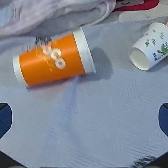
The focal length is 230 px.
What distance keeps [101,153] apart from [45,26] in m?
0.330

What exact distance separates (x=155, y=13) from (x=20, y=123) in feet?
1.491

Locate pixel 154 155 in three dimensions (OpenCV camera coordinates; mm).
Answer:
(103, 108, 320)

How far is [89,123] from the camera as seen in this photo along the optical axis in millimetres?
367

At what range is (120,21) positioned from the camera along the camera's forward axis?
1.868 ft

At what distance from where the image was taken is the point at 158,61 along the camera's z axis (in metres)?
0.413

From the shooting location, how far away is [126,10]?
1.987ft

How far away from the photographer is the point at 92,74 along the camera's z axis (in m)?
0.436

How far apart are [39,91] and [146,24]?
296 millimetres

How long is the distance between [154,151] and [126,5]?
0.454 metres

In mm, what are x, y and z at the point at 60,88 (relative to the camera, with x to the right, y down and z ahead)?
(-42, 9, 415)

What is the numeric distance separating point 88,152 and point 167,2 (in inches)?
20.02

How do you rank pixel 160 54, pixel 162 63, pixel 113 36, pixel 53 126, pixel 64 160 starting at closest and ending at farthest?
pixel 64 160 → pixel 53 126 → pixel 160 54 → pixel 162 63 → pixel 113 36

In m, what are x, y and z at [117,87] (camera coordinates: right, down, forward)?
(0.059, 0.006, 0.413)

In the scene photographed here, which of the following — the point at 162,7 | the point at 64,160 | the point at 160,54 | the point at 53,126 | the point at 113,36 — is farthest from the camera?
the point at 162,7

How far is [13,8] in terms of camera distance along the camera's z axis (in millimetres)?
480

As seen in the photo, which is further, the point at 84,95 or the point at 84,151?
the point at 84,95

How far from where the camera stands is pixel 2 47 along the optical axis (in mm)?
493

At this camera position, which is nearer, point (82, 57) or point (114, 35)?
point (82, 57)

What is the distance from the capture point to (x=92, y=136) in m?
0.350

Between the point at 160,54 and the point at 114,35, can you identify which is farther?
the point at 114,35

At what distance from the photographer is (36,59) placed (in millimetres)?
386

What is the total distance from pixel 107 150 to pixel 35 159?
0.106m
